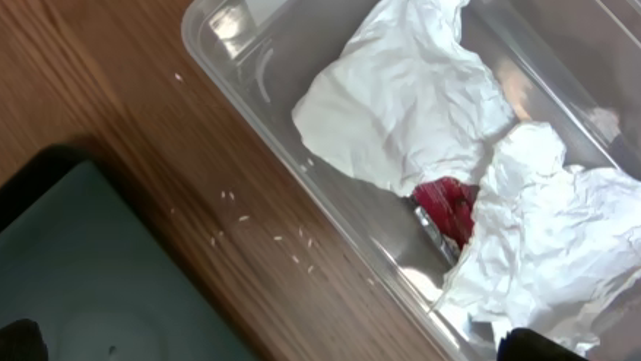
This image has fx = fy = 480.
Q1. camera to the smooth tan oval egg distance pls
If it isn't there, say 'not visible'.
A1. not visible

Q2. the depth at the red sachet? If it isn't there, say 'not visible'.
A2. Approximately 31.8 centimeters.

